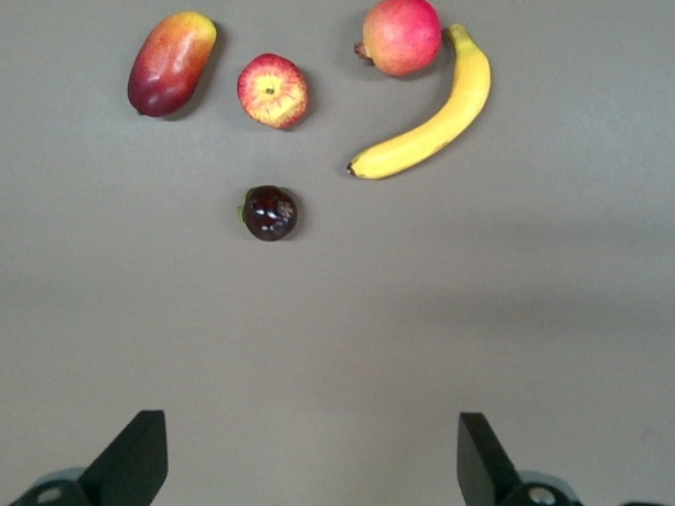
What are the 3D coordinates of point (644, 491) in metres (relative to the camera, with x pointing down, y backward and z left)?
(0.295, -0.604, -0.380)

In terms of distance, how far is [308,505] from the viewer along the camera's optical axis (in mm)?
641

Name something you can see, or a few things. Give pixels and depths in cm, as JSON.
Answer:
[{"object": "apple", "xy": [271, 91], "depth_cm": 49.1}, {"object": "dark fruit", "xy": [269, 212], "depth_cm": 52.5}, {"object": "banana", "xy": [450, 122], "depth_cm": 51.1}, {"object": "rounder red fruit", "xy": [400, 35], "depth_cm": 47.1}]

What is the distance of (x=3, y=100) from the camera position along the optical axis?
0.573 meters

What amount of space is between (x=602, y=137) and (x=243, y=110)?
39.9 centimetres

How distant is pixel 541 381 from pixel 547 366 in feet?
0.068

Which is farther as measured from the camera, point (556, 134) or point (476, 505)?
point (556, 134)

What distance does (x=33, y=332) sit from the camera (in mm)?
622

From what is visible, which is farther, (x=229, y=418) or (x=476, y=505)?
(x=229, y=418)

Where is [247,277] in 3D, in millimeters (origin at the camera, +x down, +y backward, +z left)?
(30, -592, 107)

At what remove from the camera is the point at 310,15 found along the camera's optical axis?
0.537 m

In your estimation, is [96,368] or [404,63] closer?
[404,63]

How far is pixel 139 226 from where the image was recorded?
0.590 metres

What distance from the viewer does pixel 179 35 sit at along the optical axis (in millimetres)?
499

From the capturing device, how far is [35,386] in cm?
63.5

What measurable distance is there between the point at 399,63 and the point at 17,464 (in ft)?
2.284

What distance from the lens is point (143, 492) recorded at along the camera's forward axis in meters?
0.133

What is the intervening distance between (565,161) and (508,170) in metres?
0.063
